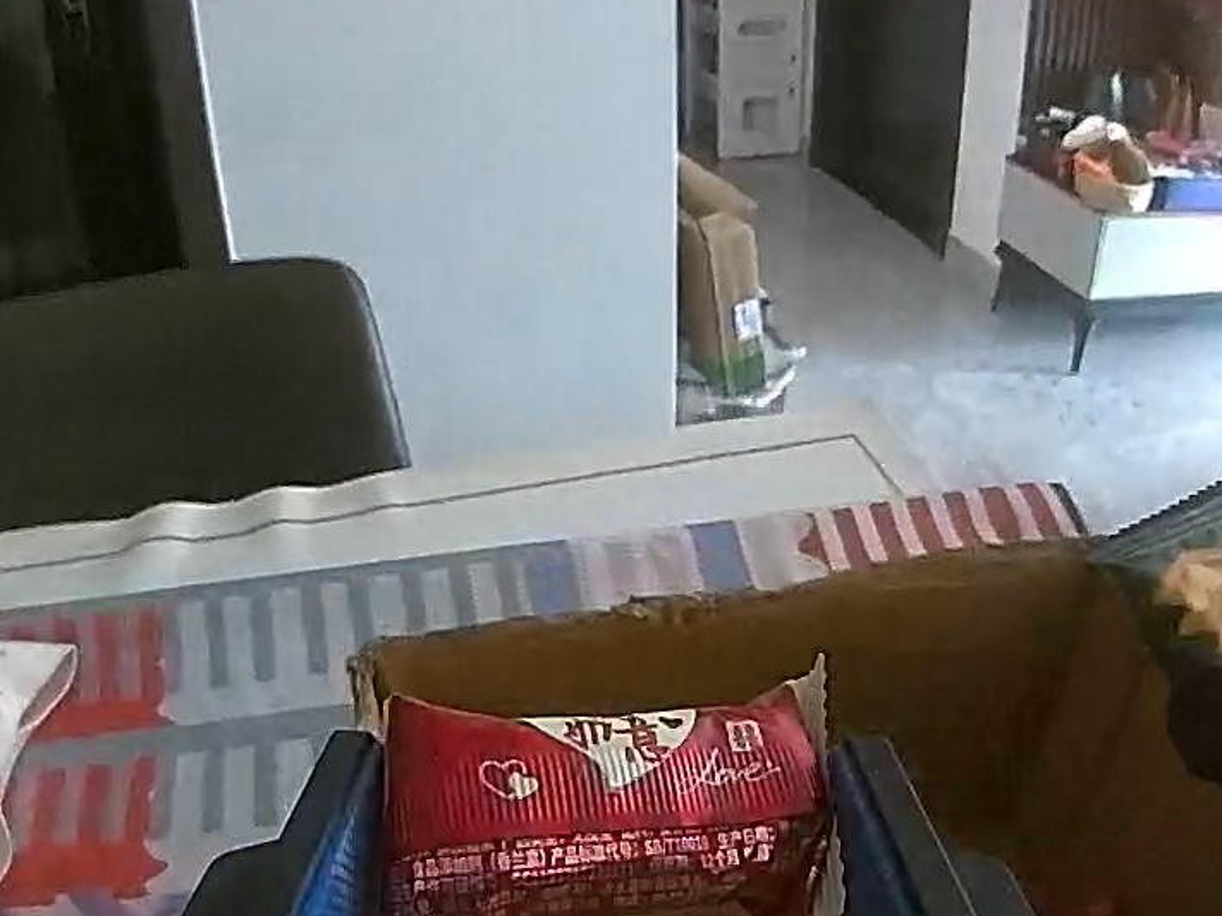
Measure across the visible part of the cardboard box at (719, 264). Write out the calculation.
Real size ~ 32.4 cm
Opposite edges: (717, 178), (724, 391)
Apparent size = sqrt((724 - 717)**2 + (391 - 178)**2) = 213 px
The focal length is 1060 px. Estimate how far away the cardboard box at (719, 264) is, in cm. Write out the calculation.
Depth = focal length * real size / apparent size = 1060 * 32.4 / 213 = 161.2 cm
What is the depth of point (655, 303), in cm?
149.1
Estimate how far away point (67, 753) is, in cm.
43.5
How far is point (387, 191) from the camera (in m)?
1.296
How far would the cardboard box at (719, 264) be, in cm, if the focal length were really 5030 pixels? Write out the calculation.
Depth = focal length * real size / apparent size = 5030 * 32.4 / 213 = 765.1 cm
